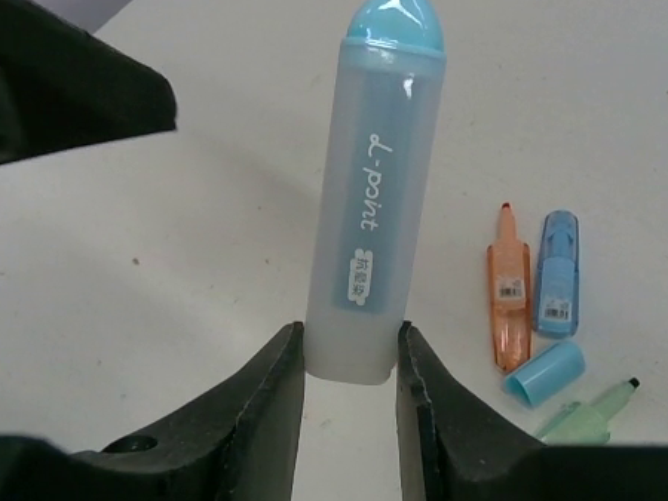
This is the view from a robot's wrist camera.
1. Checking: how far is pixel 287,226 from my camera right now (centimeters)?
42.8 centimeters
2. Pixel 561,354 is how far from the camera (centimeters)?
31.4 centimeters
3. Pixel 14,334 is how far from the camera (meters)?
0.443 meters
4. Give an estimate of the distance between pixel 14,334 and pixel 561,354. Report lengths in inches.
15.2 inches
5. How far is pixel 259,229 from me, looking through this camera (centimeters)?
43.3 centimeters
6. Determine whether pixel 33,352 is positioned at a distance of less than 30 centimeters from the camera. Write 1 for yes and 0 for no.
0
